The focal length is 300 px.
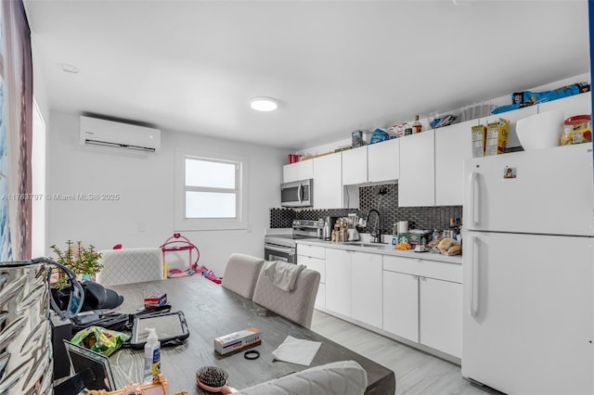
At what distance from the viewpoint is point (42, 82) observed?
7.65 feet

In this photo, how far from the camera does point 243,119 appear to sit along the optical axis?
11.1 feet

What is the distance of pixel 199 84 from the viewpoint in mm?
2498

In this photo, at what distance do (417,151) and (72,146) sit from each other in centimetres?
364

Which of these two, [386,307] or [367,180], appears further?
[367,180]

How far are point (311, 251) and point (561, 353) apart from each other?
2.48 meters

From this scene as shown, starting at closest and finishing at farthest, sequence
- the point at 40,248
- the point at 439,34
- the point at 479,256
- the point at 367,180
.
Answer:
the point at 439,34
the point at 479,256
the point at 40,248
the point at 367,180

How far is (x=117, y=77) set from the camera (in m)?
2.37

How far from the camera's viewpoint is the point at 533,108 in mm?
2326

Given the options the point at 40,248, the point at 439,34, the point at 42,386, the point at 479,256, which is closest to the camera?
the point at 42,386

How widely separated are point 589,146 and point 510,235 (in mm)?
669

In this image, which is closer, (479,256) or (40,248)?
(479,256)

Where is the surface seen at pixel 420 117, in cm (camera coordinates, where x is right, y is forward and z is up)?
(133, 324, 86)

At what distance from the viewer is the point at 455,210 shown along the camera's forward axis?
302cm

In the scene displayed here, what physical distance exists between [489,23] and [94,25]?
7.31 feet

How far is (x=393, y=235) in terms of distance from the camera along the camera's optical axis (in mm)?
3447

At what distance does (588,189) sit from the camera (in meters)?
1.72

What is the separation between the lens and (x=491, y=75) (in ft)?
7.47

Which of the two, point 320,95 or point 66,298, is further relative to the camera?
point 320,95

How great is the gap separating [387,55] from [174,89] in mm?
1752

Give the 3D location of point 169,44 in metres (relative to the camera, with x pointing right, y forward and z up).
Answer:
(-0.81, 1.91, 0.97)

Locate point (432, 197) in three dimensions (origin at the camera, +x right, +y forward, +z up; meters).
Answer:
(1.31, 2.93, 0.00)

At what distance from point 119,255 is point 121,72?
146 cm
